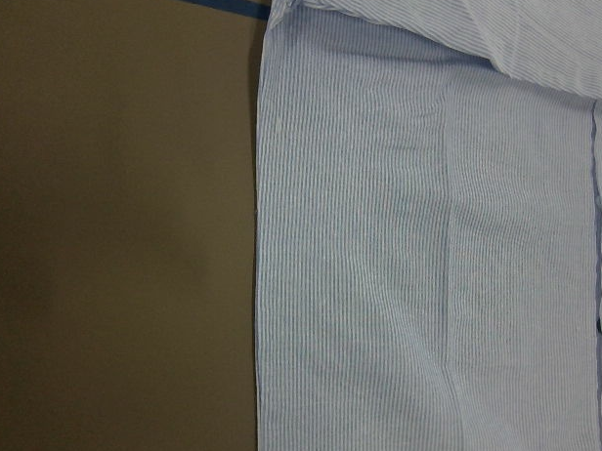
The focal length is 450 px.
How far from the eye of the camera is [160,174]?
255 mm

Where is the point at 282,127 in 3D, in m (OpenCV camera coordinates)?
(-0.011, -0.060, 0.278)

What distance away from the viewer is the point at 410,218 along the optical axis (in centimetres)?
29.9

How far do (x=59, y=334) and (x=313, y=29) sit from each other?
0.231 meters

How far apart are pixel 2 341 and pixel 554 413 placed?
13.88 inches

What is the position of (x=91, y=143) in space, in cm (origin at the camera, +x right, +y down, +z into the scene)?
(-11.3, -4.5, 24.6)

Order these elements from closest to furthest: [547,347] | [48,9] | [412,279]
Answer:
[48,9]
[412,279]
[547,347]

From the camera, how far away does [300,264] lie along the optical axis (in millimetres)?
273

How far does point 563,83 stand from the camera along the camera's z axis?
341 mm

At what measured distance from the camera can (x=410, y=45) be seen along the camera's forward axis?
0.309m

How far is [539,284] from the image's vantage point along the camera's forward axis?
0.326m

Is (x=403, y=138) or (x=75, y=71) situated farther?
(x=403, y=138)

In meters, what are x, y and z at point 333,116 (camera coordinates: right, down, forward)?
(0.021, -0.069, 0.288)

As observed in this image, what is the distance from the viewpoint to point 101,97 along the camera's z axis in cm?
24.9

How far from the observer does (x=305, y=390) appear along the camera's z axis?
0.268 metres

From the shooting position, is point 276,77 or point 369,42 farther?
point 369,42

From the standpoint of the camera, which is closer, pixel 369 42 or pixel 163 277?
pixel 163 277

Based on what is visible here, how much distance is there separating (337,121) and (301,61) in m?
0.044

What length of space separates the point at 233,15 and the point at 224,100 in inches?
2.08

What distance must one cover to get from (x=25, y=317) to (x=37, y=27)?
6.03 inches

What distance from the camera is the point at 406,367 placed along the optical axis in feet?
0.933

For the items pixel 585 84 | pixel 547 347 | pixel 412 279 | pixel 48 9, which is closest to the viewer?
pixel 48 9

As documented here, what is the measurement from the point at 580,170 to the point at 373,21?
0.197 meters
